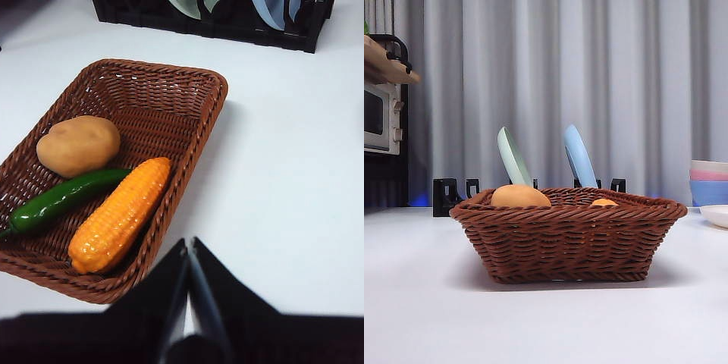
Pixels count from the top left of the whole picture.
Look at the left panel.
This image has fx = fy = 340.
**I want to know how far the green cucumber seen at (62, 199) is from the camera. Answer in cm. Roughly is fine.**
35

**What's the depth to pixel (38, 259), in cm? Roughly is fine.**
32

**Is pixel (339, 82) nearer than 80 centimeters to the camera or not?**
yes

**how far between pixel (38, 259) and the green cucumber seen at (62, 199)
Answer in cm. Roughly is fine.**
6

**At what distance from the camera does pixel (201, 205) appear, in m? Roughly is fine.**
0.39

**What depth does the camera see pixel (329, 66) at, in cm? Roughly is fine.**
52

